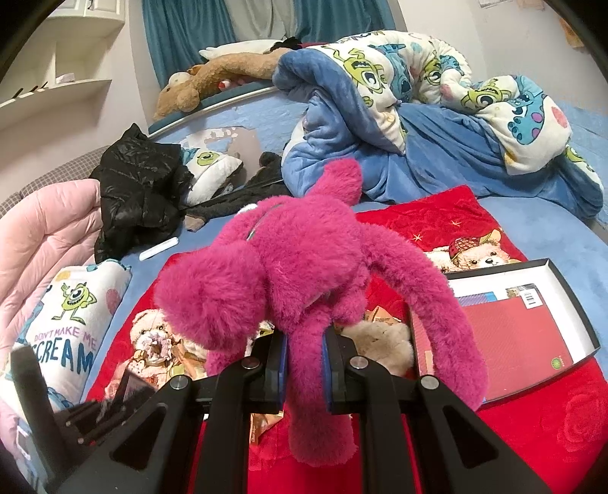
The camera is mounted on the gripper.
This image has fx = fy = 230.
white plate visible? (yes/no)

no

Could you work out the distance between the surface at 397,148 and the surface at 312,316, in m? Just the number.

0.693

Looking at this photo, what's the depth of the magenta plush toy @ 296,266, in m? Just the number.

0.087

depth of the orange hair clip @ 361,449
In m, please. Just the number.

no orange hair clip in this image

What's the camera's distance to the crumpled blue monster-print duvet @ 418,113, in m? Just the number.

0.591

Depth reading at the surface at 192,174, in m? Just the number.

0.902

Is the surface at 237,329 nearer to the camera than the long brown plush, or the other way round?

surface at 237,329

